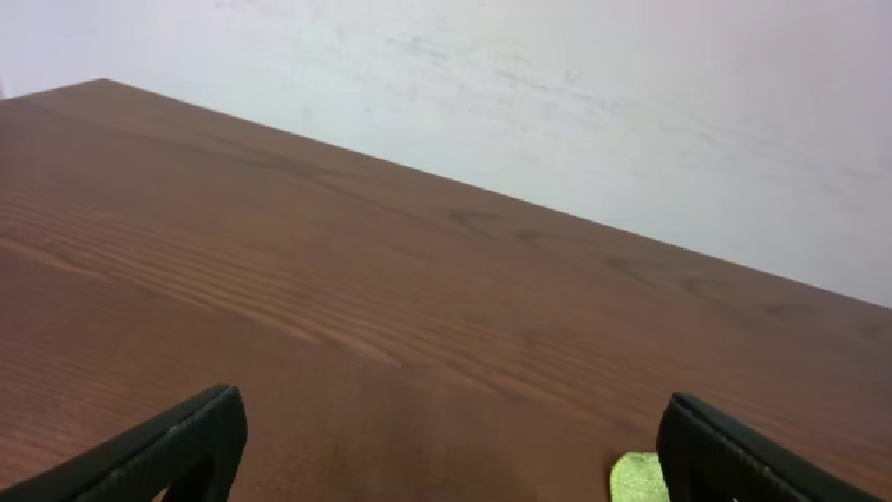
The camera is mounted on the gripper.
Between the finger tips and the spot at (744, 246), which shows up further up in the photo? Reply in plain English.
The spot at (744, 246) is further up in the photo.
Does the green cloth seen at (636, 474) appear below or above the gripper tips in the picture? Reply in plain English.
The green cloth seen at (636, 474) appears below the gripper tips in the picture.
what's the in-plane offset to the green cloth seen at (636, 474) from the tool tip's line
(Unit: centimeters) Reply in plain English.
Move 12.2 cm right and 18.8 cm down.
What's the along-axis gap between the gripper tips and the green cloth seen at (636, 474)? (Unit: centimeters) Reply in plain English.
Approx. 12.9 cm.
